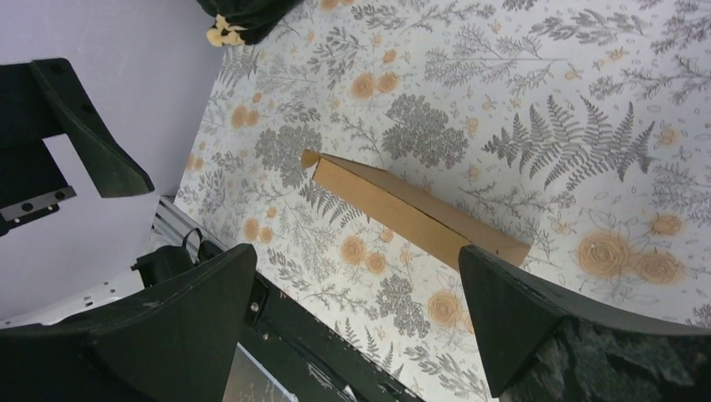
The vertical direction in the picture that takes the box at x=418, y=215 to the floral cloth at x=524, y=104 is up.
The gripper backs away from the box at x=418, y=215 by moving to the left.
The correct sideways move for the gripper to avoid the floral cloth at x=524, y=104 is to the left.
